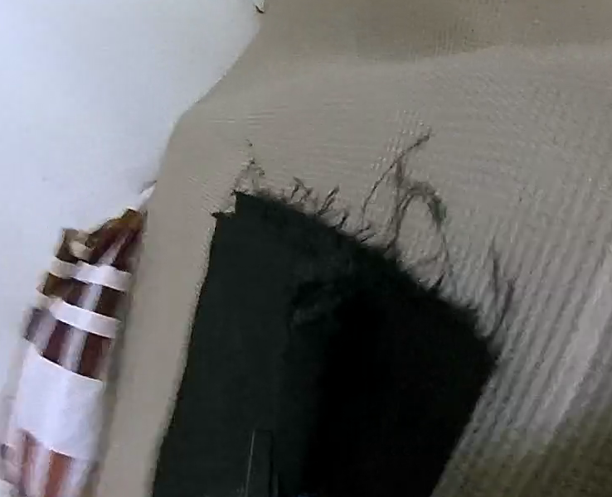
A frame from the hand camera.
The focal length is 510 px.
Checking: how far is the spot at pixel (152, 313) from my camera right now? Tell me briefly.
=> Looks like 46.6 cm.
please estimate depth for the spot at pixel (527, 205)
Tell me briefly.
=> About 11.5 cm.
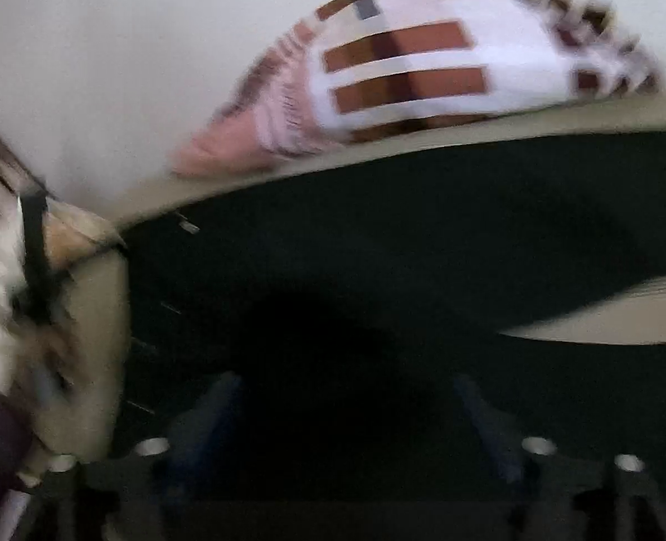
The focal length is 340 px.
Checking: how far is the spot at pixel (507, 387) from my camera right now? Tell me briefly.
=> Looks like 19.3 cm.
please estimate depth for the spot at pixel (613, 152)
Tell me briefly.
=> About 26.3 cm.
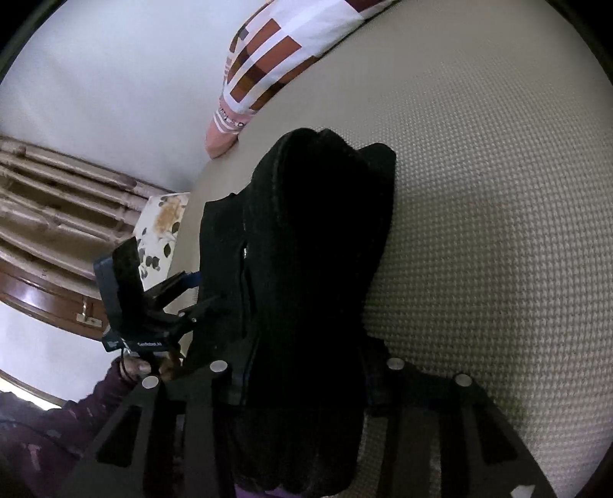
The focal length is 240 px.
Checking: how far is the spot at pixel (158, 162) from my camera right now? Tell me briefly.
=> Looks like 95.3 cm.
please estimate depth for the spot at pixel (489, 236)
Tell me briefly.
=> About 7.7 cm.
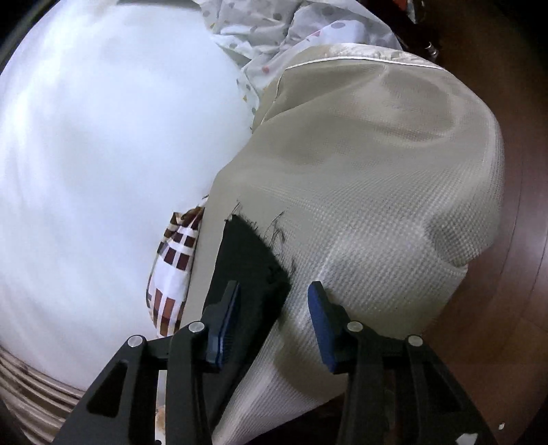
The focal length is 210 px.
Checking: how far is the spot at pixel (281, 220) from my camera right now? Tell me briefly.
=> Looks like 21.1 cm.
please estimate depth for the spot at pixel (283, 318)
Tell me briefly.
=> About 16.4 cm.
